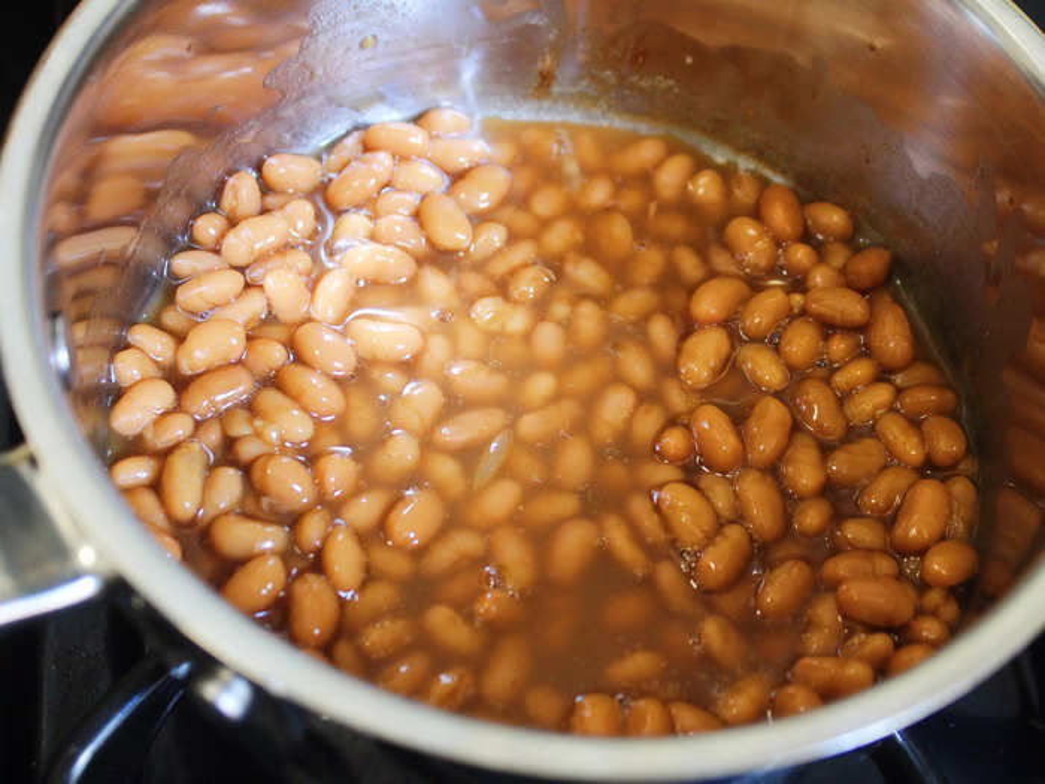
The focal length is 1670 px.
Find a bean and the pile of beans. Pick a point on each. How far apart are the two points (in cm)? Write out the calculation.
Bean: at (184, 481), depth ≈ 29.5 cm
Pile of beans: at (553, 426), depth ≈ 31.3 cm
Offset across the image ≈ 6.6 cm
Depth offset = 31.3 - 29.5 = 1.8 cm
Straight-line distance = sqrt(offset across the image^2 + depth offset^2) = sqrt(6.6^2 + 1.8^2) = 6.8 cm
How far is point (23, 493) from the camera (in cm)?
23.3
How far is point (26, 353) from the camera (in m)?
0.237
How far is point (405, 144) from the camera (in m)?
0.348
